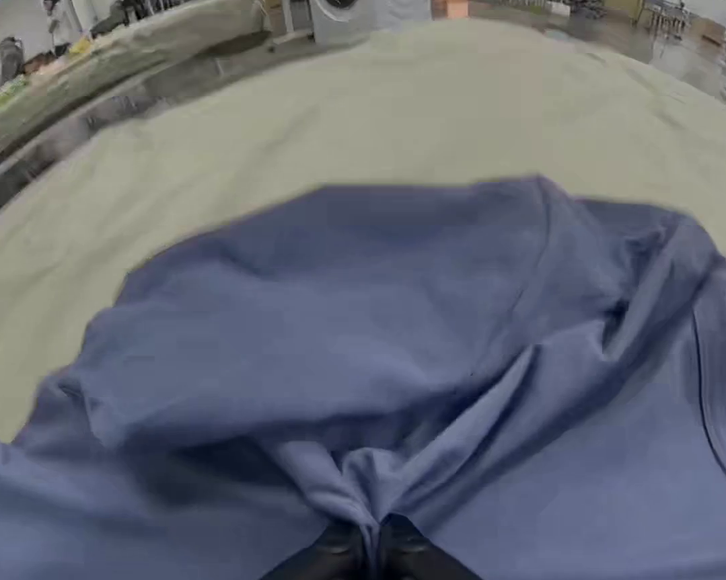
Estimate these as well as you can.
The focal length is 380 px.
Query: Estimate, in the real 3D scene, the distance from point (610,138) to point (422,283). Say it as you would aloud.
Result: twenty-six centimetres
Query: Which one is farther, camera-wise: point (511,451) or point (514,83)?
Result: point (514,83)
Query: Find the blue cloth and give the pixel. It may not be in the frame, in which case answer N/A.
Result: (372,507)
